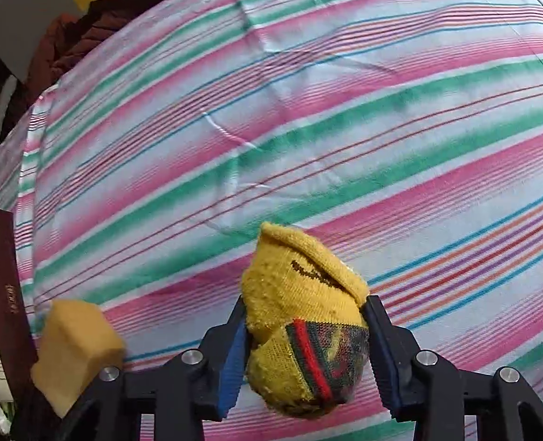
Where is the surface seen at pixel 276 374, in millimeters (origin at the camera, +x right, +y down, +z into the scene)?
(0, 50, 85)

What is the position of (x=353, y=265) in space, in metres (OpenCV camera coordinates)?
(0.042, 0.023, 0.145)

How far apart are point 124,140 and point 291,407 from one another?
9.14 inches

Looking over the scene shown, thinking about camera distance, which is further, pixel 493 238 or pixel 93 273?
pixel 93 273

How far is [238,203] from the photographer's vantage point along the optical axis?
17.3cm

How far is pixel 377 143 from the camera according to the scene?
0.156 metres

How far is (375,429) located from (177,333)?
0.425ft

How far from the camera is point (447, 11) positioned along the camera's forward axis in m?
0.161

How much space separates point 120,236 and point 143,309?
0.192ft

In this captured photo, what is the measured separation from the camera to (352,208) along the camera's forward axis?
152mm

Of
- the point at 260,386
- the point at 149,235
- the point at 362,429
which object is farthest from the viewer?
the point at 149,235

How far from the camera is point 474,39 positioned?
15.2cm

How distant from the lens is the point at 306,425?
129 millimetres

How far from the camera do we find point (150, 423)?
15.5cm

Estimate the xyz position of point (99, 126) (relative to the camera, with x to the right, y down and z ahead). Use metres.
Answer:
(-0.173, -0.092, 0.237)

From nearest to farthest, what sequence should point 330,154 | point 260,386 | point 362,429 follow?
point 260,386 → point 362,429 → point 330,154

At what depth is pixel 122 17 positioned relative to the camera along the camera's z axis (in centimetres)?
33.7

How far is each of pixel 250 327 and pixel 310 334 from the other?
0.075 feet

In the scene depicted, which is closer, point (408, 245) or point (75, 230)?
point (408, 245)

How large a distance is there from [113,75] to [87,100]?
42 mm

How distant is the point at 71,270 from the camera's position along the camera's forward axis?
8.10 inches

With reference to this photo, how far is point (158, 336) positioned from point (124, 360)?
0.042 m

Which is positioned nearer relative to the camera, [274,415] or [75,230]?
[274,415]
